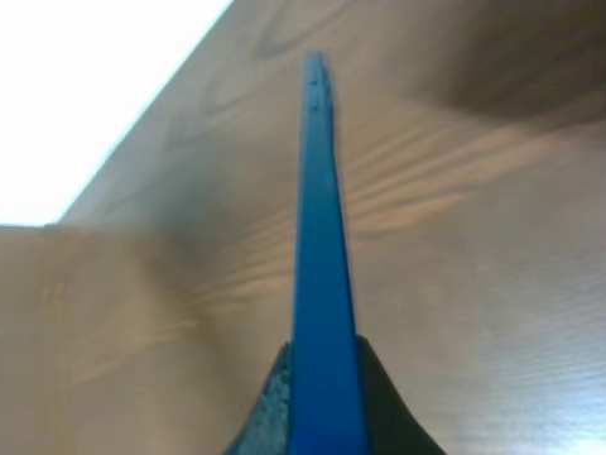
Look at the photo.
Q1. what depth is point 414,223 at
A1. The camera is 31.4 cm from point 414,223.

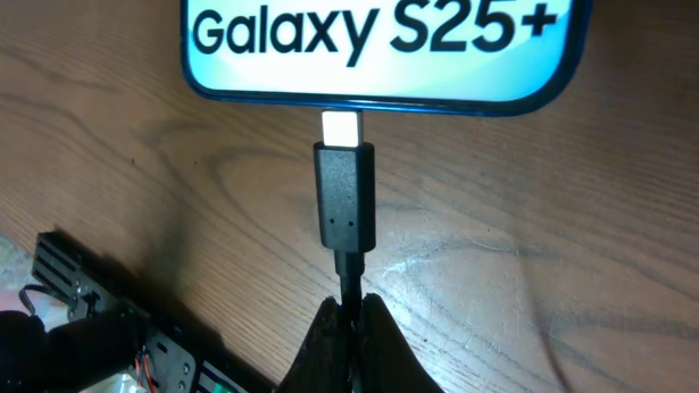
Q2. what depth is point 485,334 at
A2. The camera is 25.3 cm from point 485,334.

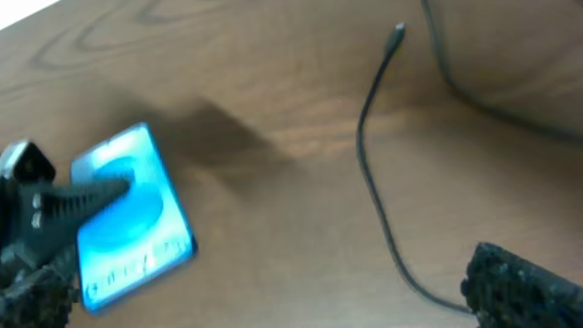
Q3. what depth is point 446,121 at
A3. The camera is 36.0 cm from point 446,121.

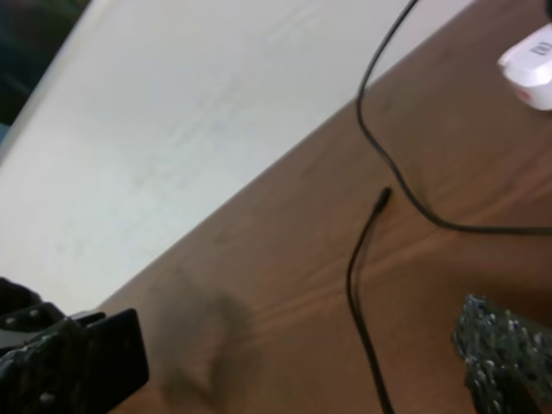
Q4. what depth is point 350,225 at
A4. The camera is 39.0 cm from point 350,225.

